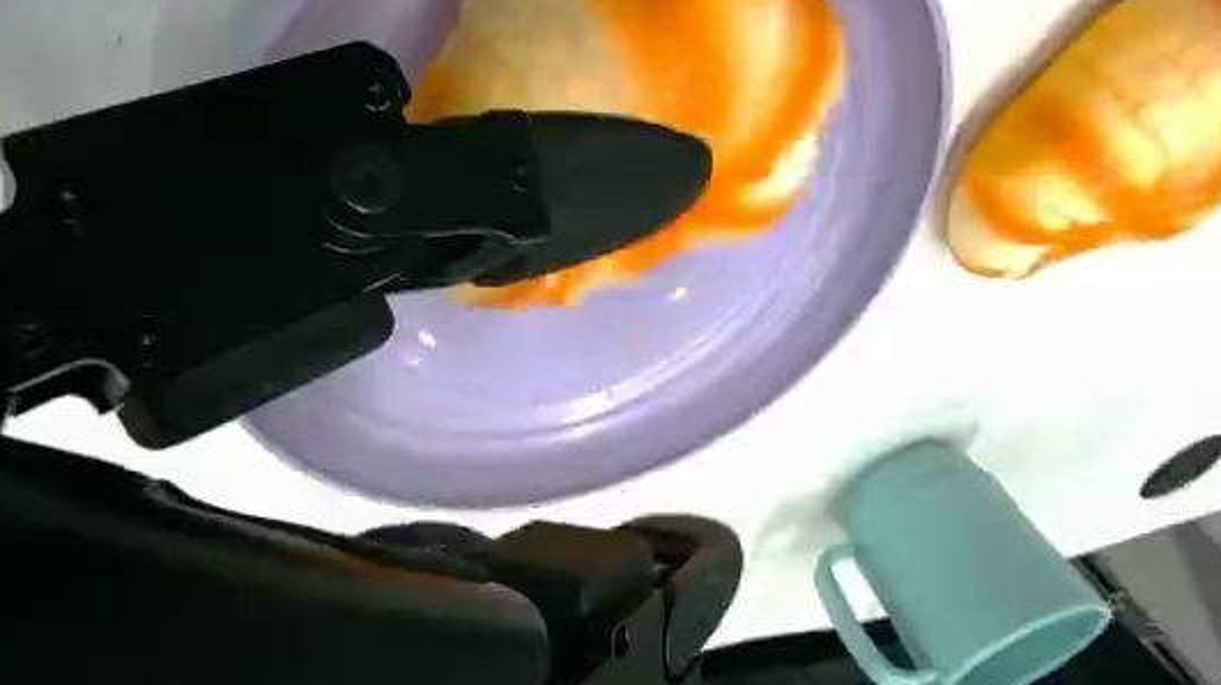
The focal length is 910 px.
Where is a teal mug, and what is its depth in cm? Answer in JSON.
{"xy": [983, 598], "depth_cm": 36.6}
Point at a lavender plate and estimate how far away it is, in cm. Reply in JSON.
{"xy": [486, 408], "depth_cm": 27.6}
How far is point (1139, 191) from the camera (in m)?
0.264
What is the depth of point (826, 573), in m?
0.391
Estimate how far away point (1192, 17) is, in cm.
24.1
